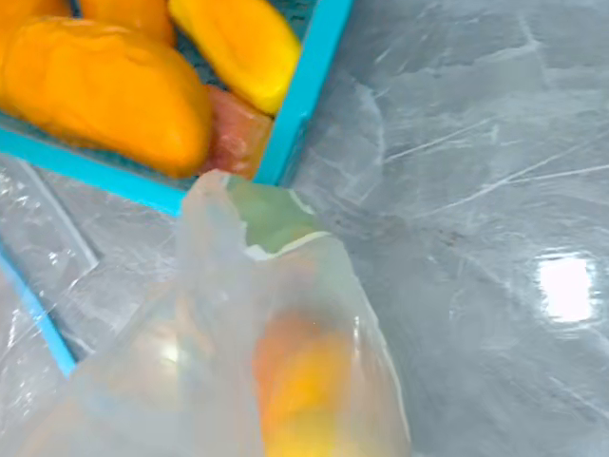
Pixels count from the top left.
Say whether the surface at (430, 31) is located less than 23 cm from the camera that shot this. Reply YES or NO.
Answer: NO
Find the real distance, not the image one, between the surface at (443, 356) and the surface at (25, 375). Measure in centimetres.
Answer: 29.7 cm
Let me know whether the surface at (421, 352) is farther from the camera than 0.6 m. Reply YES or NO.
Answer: NO
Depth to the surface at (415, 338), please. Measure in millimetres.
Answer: 381 mm
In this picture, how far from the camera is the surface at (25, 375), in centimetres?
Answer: 45.0 cm
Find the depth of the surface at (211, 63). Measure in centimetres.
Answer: 40.7 cm
